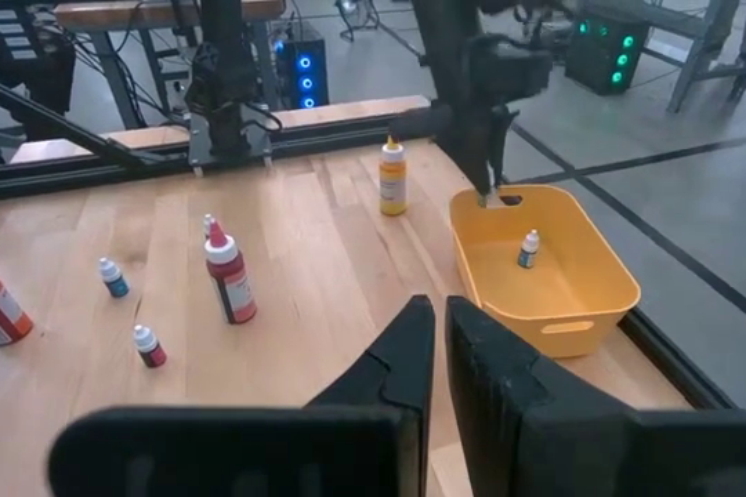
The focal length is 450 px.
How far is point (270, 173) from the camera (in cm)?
71.7
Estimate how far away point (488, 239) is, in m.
0.572
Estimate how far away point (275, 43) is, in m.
2.710
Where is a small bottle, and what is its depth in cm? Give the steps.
Pixel: (227, 271)
Edge pixels: (211, 276), (243, 267)
Apparent span = sqrt((243 - 211)^2 + (276 - 267)^2) = 33 px
Physical span ≈ 3.1 cm
Depth = focal length * physical span / apparent span = 450 * 3.1 / 33 = 42.3 cm
